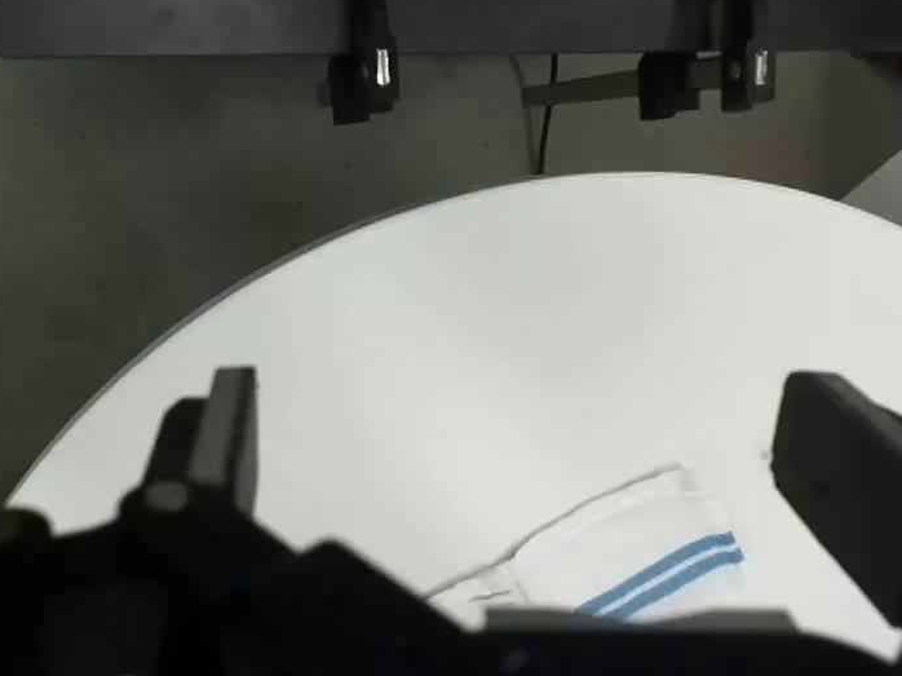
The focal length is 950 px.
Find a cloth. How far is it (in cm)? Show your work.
Position in the image: (635, 557)
Edges: (449, 581), (730, 530)
Size in pixels = sqrt((730 - 449)^2 + (581 - 530)^2) = 286 px
Actual size ≈ 18.4 cm
Depth = focal length * actual size / size in pixels = 950 * 18.4 / 286 = 61.1 cm
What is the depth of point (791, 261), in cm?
57.9
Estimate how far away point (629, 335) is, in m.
0.572
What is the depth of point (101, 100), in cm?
123.2
